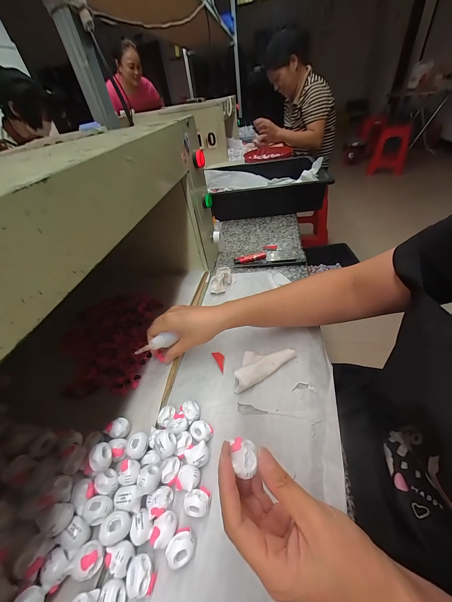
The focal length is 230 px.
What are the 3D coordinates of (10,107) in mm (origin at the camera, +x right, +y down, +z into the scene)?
(-1174, -1055, 1277)

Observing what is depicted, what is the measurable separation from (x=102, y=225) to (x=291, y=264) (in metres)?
0.416

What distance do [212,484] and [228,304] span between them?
21.0cm

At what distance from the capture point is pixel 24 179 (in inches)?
13.31

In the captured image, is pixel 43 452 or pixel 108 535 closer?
pixel 108 535

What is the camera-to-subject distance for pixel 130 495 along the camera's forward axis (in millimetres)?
225

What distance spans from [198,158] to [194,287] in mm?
234

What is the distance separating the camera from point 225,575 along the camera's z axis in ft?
0.649

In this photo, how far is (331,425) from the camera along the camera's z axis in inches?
10.76

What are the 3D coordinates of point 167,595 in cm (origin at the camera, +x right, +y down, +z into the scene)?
(-4.9, 24.5, 19.5)

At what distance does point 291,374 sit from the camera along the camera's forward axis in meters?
0.327

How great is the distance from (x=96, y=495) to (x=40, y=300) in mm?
207

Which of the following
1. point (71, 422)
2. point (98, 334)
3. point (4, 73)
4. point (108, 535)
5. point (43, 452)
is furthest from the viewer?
point (4, 73)

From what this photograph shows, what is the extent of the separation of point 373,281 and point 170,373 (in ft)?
1.012

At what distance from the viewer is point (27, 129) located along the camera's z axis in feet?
4.448

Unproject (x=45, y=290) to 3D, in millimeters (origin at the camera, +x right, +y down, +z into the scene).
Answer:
(-116, -7, 150)

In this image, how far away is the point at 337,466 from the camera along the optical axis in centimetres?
24.4

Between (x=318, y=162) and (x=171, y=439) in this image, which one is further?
(x=318, y=162)

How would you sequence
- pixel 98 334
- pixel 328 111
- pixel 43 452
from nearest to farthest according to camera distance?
pixel 43 452
pixel 98 334
pixel 328 111

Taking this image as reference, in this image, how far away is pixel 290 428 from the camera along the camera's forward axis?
0.902 feet

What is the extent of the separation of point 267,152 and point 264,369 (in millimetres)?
1579

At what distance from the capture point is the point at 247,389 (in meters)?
0.315
